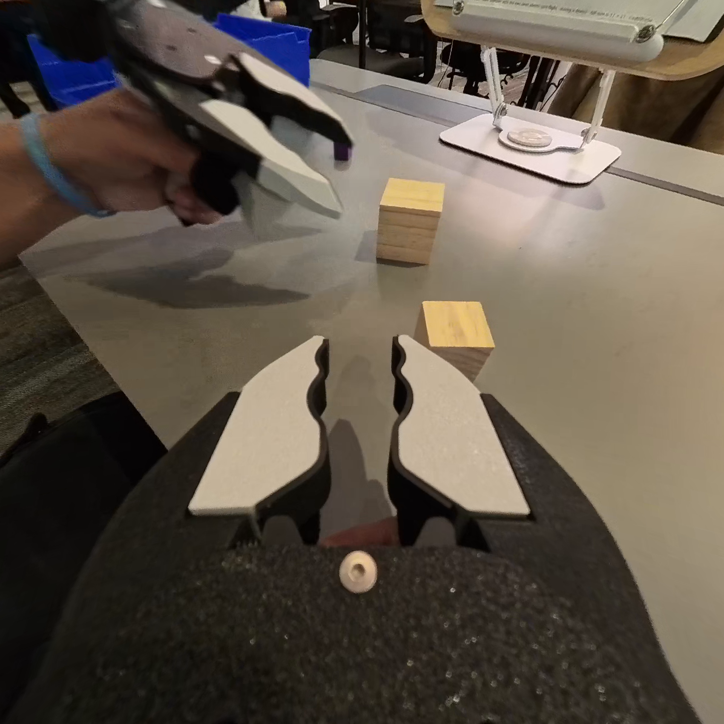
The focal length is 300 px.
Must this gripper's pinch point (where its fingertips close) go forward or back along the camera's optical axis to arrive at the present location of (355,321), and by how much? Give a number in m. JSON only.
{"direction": "forward", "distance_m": 0.098}

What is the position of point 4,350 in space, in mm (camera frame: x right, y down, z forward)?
(-1330, -41, 1130)

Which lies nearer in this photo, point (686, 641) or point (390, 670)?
point (390, 670)

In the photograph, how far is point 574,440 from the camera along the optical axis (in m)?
0.185

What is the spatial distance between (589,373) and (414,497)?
0.683 feet

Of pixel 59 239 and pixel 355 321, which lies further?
pixel 59 239

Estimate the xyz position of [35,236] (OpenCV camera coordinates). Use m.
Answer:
(-0.243, -0.094, 0.226)

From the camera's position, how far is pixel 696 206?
0.355 meters

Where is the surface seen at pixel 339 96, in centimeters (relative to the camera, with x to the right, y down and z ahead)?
(-4.3, -51.3, 58.7)

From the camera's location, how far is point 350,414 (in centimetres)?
19.3

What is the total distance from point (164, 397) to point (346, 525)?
141 millimetres

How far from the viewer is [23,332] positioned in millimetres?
1188

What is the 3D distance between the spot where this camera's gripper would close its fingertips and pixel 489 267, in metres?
0.199

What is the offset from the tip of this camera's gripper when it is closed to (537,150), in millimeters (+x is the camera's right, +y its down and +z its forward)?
(246, -286, 281)

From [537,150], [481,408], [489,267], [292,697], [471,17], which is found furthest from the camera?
[537,150]

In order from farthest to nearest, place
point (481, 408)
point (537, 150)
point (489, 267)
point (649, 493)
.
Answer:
point (537, 150) > point (489, 267) > point (649, 493) > point (481, 408)

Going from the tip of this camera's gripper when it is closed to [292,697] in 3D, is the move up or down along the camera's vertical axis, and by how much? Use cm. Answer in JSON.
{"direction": "down", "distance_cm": 5.1}

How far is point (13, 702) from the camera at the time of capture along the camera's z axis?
19.3 cm

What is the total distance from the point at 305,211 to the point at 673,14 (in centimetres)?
36.3

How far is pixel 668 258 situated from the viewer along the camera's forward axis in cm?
29.5

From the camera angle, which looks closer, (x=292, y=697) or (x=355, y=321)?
(x=292, y=697)

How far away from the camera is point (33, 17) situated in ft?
0.512

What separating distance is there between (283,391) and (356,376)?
11.9 centimetres

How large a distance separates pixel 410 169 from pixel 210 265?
29.1 centimetres

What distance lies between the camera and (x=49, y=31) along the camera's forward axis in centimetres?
15.9

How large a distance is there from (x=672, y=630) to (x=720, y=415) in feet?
0.461

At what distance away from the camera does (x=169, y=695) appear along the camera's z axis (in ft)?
0.123
